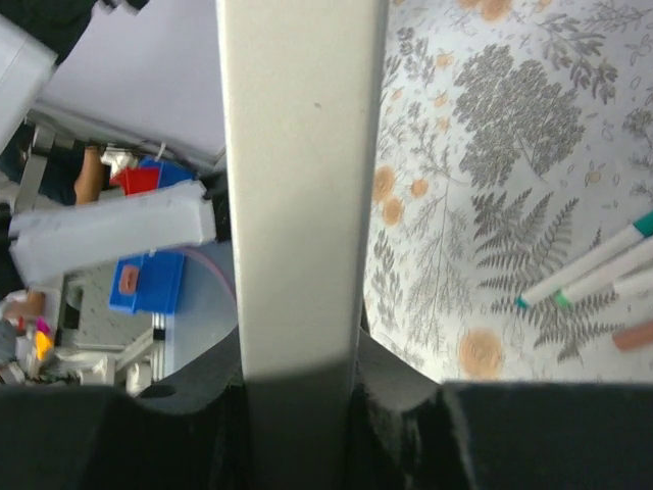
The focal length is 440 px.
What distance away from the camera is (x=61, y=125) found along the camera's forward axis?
0.72 meters

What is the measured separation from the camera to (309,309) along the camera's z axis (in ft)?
0.24

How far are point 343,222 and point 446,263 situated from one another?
364mm

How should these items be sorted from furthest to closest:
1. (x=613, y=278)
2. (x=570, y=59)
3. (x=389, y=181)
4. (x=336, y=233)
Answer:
(x=389, y=181)
(x=570, y=59)
(x=613, y=278)
(x=336, y=233)

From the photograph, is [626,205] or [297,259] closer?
[297,259]

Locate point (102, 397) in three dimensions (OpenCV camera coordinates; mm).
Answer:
(-20, 14, 38)

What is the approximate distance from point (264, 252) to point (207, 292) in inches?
29.45

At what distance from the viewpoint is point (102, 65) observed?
2.161 feet

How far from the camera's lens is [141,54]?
65.4 cm

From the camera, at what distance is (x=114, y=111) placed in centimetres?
73.9

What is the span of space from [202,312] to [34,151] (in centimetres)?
39.5

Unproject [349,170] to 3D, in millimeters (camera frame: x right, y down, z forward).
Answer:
(3, -10, 62)

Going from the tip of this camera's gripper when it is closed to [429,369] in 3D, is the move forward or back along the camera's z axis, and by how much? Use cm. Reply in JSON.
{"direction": "back", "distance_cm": 6.5}

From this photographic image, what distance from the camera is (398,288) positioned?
0.45 meters

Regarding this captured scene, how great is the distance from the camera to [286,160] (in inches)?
2.38

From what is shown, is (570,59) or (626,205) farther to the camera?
(570,59)

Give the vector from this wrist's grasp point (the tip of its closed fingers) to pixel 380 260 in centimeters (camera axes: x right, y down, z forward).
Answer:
(6.6, -0.3, 32.8)

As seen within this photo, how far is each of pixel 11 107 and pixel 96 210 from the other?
0.13 metres

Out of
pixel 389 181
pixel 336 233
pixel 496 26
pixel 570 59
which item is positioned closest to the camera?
pixel 336 233

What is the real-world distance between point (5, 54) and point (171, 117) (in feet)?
1.49

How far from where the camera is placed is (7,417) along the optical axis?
31 millimetres

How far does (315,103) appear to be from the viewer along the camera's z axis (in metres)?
0.06

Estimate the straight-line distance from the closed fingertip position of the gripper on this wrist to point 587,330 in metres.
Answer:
0.25

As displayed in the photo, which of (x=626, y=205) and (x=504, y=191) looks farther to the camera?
(x=504, y=191)

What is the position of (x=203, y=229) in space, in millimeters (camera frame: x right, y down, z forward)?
(-137, -17, 485)

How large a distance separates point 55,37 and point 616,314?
0.46 metres

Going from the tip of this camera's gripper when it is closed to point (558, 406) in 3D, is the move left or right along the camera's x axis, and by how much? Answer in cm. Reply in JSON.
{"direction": "right", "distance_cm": 2.7}
